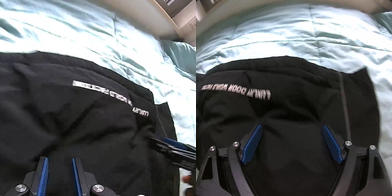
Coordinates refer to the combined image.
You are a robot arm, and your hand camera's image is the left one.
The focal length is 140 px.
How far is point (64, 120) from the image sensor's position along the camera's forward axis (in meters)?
0.150

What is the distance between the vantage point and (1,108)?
11.9cm

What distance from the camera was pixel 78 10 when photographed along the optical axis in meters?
0.413

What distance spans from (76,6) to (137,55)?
284 millimetres

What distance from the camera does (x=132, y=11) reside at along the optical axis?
0.609 metres

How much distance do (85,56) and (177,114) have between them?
45.0cm

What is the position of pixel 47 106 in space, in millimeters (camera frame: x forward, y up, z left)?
(145, -9, 54)

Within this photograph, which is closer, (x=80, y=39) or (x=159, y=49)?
(x=80, y=39)

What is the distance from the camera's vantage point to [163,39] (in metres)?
0.787

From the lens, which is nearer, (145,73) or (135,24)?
(145,73)

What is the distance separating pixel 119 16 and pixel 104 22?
0.497 ft

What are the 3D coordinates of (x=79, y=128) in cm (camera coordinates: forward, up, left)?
(15.5, -3.5, 2.1)

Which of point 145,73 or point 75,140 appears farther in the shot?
point 145,73

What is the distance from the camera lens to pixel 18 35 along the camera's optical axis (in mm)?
250

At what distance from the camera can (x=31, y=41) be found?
263 mm

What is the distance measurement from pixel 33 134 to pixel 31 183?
2.53 inches

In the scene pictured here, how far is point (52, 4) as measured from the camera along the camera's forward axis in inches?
14.07
